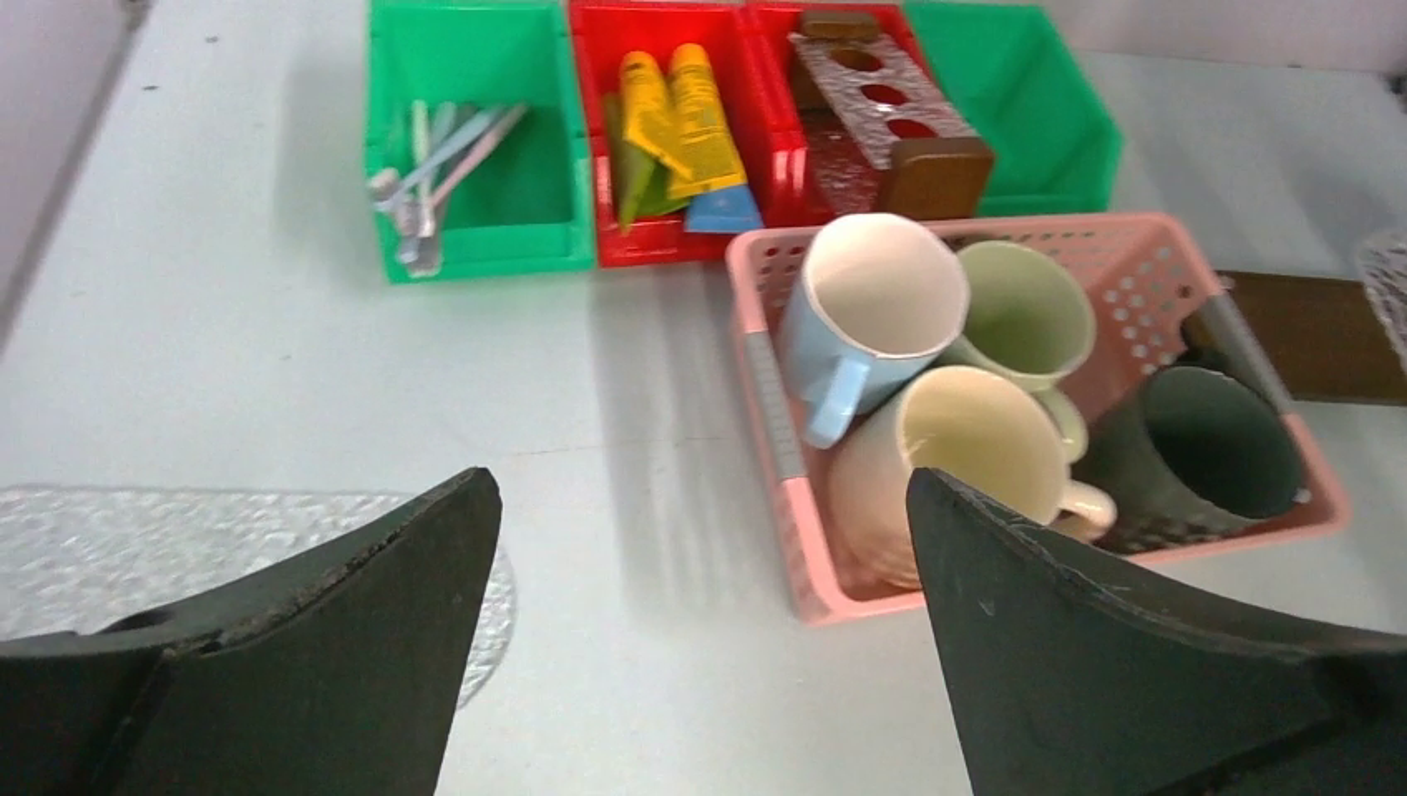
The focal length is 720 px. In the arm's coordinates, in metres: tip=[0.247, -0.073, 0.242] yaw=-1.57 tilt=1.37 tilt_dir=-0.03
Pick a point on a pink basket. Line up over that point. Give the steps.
Pink basket: at (772, 415)
Going straight down, the gripper lands at: (647, 664)
Error right in the image ~ 0.053 m
Error up in the image ~ 0.102 m
Image right, in the arm's axes = (cos(yaw), sin(yaw)) = (cos(-1.57), sin(-1.57)) = (0.001, -1.000)
Image up, in the arm's axes = (-sin(yaw), cos(yaw)) = (1.000, 0.001)
Move = error right * image right + error up * image up = 0.053 * (0.001, -1.000) + 0.102 * (1.000, 0.001) = (0.102, -0.053) m
New position = tip + move = (0.247, -0.073) + (0.102, -0.053) = (0.349, -0.126) m
Length of the move = sqrt(0.102**2 + (-0.053)**2) = 0.115 m
Lined up to begin with (within 0.02 m)? 0.115 >= 0.02, so no
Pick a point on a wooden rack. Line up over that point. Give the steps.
Wooden rack: at (880, 116)
Going straight down, the gripper lands at: (647, 664)
Error right in the image ~ 0.125 m
Error up in the image ~ 0.298 m
Image right, in the arm's axes = (cos(yaw), sin(yaw)) = (cos(-1.57), sin(-1.57)) = (0.001, -1.000)
Image up, in the arm's axes = (-sin(yaw), cos(yaw)) = (1.000, 0.001)
Move = error right * image right + error up * image up = 0.125 * (0.001, -1.000) + 0.298 * (1.000, 0.001) = (0.298, -0.125) m
New position = tip + move = (0.247, -0.073) + (0.298, -0.125) = (0.545, -0.198) m
Length of the move = sqrt(0.298**2 + (-0.125)**2) = 0.323 m
Lined up to begin with (within 0.02 m)? 0.323 >= 0.02, so no
